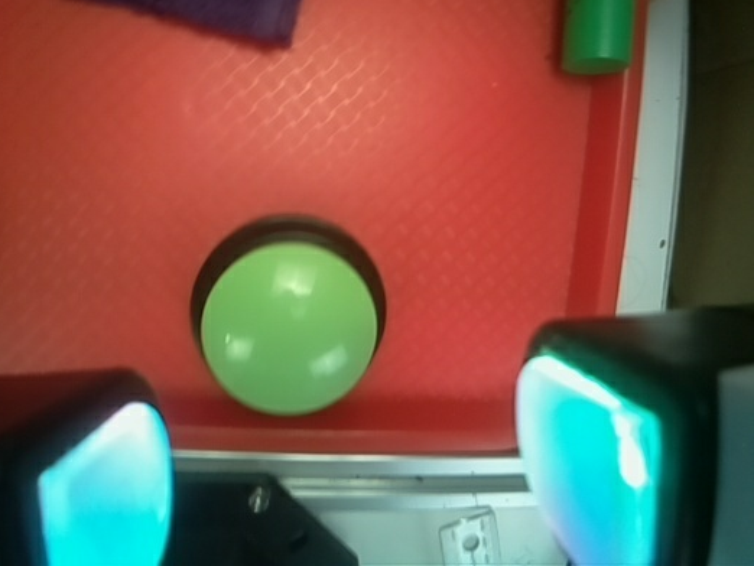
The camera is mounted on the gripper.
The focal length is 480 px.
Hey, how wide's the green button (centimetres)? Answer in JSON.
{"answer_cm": 7.2}
